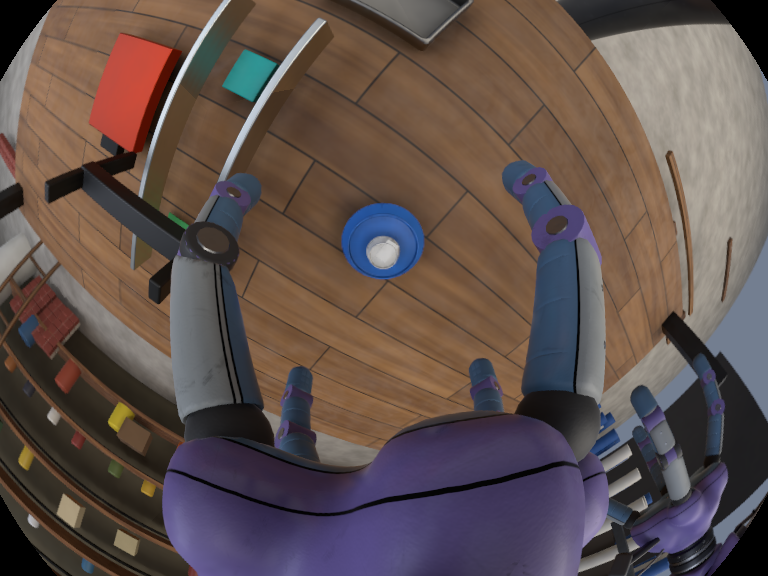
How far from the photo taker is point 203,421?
4.2 centimetres

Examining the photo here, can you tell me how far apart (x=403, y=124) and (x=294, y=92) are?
0.130 m

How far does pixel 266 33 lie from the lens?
17.8 cm

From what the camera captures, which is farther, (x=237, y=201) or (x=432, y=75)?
(x=432, y=75)

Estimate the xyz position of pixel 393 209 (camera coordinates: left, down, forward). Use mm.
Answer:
(-10, -84, 273)

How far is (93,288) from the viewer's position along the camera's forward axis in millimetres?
355

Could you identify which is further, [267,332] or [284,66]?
[267,332]

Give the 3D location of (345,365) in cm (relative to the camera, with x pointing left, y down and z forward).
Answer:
(6.9, 13.9, 45.5)

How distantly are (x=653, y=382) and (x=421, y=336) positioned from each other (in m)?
4.615

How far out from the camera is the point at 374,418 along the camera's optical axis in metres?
0.562

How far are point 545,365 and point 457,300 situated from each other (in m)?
0.338

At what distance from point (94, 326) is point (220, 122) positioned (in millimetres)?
3094

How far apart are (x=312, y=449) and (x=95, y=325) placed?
318.8cm

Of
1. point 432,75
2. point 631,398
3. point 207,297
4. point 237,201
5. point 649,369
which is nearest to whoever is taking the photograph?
point 207,297

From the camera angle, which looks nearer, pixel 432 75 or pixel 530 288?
pixel 432 75

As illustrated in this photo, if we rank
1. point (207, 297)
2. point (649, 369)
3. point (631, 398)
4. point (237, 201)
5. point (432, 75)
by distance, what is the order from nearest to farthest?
point (207, 297) < point (237, 201) < point (631, 398) < point (432, 75) < point (649, 369)

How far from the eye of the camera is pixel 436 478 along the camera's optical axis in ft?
0.077

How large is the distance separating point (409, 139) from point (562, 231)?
9.60 inches

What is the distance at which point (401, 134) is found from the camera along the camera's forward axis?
258 mm

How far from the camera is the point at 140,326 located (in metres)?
0.414

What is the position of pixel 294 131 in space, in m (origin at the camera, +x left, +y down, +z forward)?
(0.102, -0.179, 0.251)

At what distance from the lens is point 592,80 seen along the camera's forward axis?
7.59 inches

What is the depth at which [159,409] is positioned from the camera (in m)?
1.882
